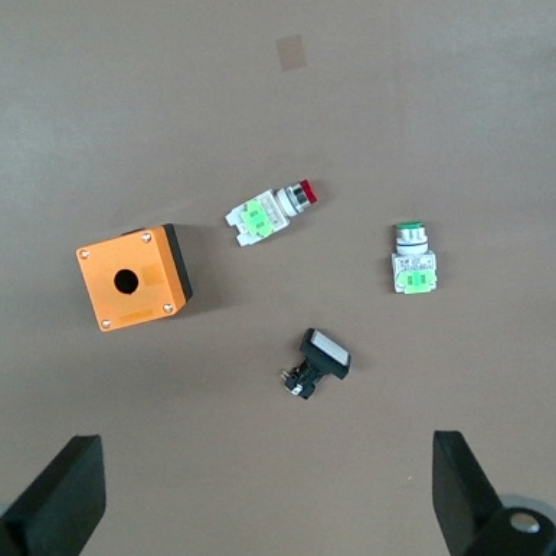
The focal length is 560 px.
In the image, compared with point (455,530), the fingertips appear higher.
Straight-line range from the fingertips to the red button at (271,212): 14.0 inches.
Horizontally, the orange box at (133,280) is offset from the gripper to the left.
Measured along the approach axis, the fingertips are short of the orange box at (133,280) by 13.3 inches.
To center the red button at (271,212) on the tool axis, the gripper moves 0.9 inches left and 2.1 inches up.
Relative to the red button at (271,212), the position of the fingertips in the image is lower.
